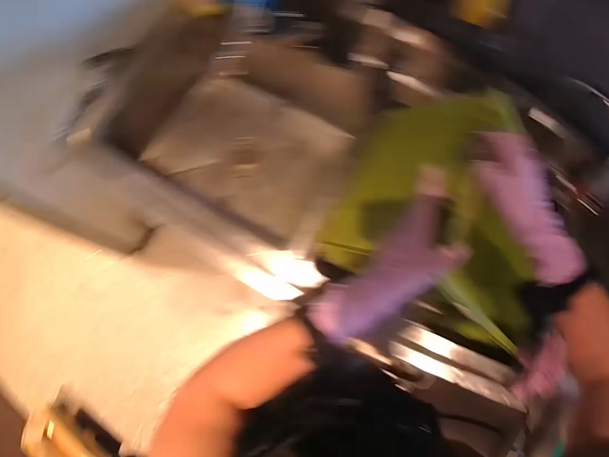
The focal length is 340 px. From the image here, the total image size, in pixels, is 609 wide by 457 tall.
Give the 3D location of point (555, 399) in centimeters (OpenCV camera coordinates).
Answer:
(52.4, 37.9, 50.6)

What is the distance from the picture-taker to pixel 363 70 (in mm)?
692

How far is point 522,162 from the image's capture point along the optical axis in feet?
1.084

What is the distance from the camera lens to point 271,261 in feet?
1.864

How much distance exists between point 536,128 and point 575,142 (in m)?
0.109

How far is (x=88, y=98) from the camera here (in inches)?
25.45

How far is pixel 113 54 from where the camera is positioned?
0.663m

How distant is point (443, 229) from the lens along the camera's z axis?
38.8 centimetres

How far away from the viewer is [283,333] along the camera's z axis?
322mm

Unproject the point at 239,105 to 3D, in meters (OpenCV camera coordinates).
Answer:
(-0.182, -0.339, 0.889)

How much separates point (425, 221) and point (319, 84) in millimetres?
515

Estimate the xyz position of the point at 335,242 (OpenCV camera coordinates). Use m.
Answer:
(0.051, 0.023, 0.561)

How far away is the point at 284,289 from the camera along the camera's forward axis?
57.4cm

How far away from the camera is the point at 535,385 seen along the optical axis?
1.688ft

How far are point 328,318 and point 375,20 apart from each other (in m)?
0.563
